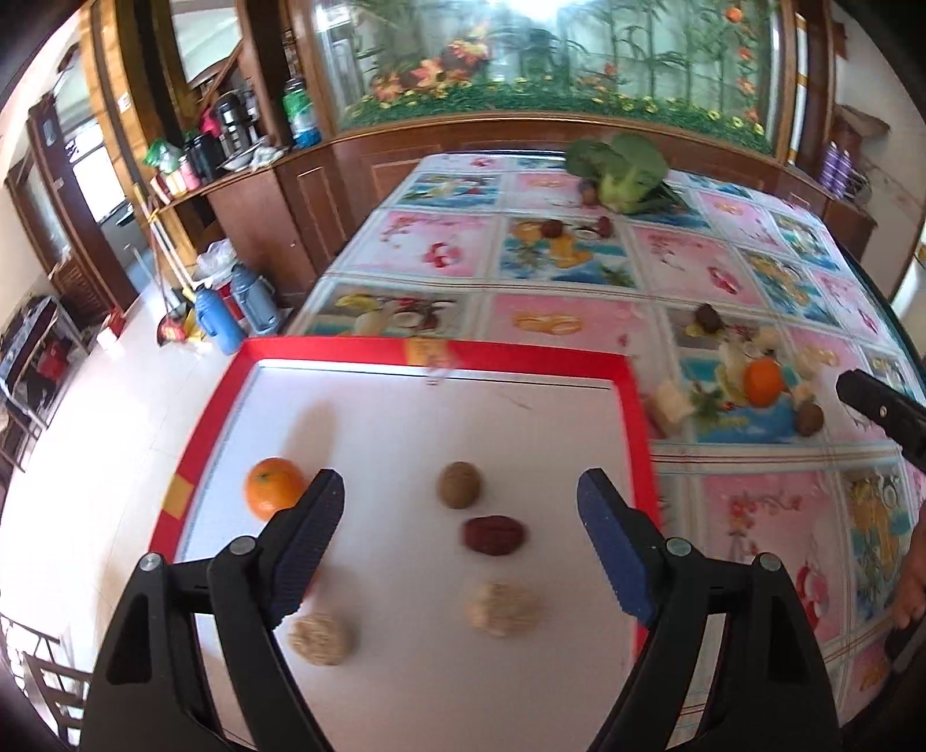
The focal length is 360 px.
Is the round brown fruit at 459,485 narrow enough to fit between fingers that open to 4 centimeters?
Options: Yes | No
Yes
Determine if the round brown fruit at 459,485 sits right or left of the beige cube at 672,402 in the picture.
Options: left | right
left
To reach the round brown fruit at 459,485, which is stationary, would the green leafy vegetable at 625,168 move closer to the camera or farther from the camera?
Options: closer | farther
closer
What camera-frame translation would place the green leafy vegetable at 625,168 exactly where the dark red fruit at 493,535 is (left/right, up/down, forward/back)?
Options: left 18 centimeters / up 32 centimeters / back 18 centimeters | right 18 centimeters / down 32 centimeters / back 18 centimeters | right 18 centimeters / up 32 centimeters / back 18 centimeters | left 18 centimeters / down 32 centimeters / back 18 centimeters
left 18 centimeters / down 32 centimeters / back 18 centimeters
